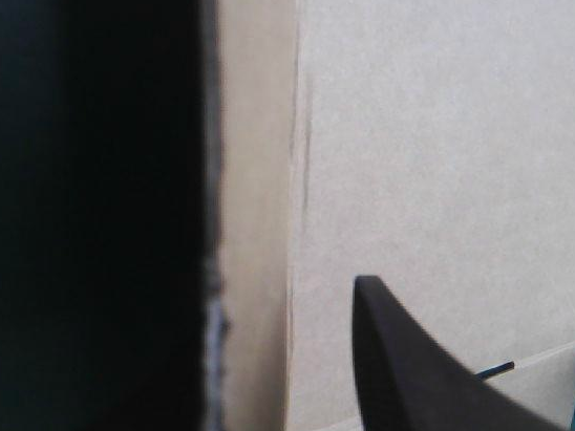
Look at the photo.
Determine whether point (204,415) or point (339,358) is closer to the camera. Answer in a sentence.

Of point (204,415) and point (339,358), nearest the camera position is point (204,415).

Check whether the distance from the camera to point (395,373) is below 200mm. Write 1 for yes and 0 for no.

1

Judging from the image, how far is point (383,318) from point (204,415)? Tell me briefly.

Straight-line distance, point (383,318) to point (204,415): 39mm.

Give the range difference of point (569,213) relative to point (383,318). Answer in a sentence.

From the camera, point (569,213) is more distant than point (383,318) by 120mm.

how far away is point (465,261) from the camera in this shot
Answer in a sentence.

Looking through the camera, point (465,261) is about 202mm away.

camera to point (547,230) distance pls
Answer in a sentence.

The depth of point (547,230) is 214mm.

